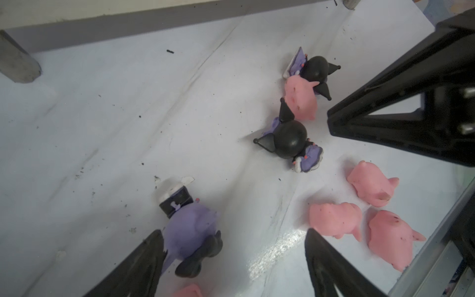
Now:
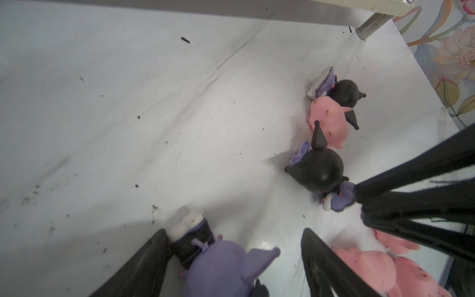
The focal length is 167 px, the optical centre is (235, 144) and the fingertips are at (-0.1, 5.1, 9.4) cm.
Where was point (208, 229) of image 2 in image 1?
[188, 194]
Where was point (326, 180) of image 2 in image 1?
[294, 146]
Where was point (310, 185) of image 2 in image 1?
[278, 152]
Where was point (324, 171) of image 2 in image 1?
[291, 139]
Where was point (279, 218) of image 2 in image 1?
[256, 182]
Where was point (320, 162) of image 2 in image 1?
[285, 132]
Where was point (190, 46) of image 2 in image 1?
[174, 55]
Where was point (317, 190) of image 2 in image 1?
[288, 156]
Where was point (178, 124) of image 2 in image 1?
[169, 117]
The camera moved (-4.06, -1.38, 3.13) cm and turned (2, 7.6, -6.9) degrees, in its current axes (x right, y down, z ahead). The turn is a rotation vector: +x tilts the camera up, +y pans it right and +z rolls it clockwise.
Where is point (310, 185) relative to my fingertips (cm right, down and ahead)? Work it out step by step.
Same point in image 1: (278, 152)
Lens distortion: small
Corrected for the turn = (278, 152) rotated by (-2, -7.6, 6.9) degrees = (254, 161)
Shift in x = 254 − 310 = -56 px
Pixels from centre = 254 − 235 = 19 px
Depth = (focal length × move right − pixels from centre × move ahead) ÷ shift = (167 × (-4.06) − 19 × 3.13) ÷ (-56) = (-678.02 − 59.47) ÷ (-56) = -737.49 ÷ (-56) = 13.2 cm
Right of the camera = (x − centre x) × depth ÷ focal length = (310 − 235) × 13.2 ÷ 167 = 5.9 cm
Down from the camera = (y − centre y) × depth ÷ focal length = (185 − 144) × 13.2 ÷ 167 = 3.2 cm
Offset = (right, down, depth) − fingertips = (5.9, 3.2, 13.2) − (-0.1, 5.1, 9.4) = (6.0, -1.9, 3.8) cm
Between the fingers? no
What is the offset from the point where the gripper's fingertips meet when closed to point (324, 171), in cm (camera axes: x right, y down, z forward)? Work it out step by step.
Same point in image 1: (291, 139)
Lens distortion: small
Corrected for the turn = (291, 139) rotated by (-2, -7.6, 6.9) degrees = (267, 150)
Shift in x = 267 − 324 = -57 px
Pixels from centre = 267 − 235 = 32 px
Depth = (focal length × move right − pixels from centre × move ahead) ÷ shift = (167 × (-4.06) − 32 × 3.13) ÷ (-57) = (-678.02 − 100.16) ÷ (-57) = -778.18 ÷ (-57) = 13.7 cm
Right of the camera = (x − centre x) × depth ÷ focal length = (324 − 235) × 13.7 ÷ 167 = 7.3 cm
Down from the camera = (y − centre y) × depth ÷ focal length = (171 − 144) × 13.7 ÷ 167 = 2.2 cm
Offset = (right, down, depth) − fingertips = (7.3, 2.2, 13.7) − (-0.1, 5.1, 9.4) = (7.4, -2.9, 4.3) cm
Between the fingers? no
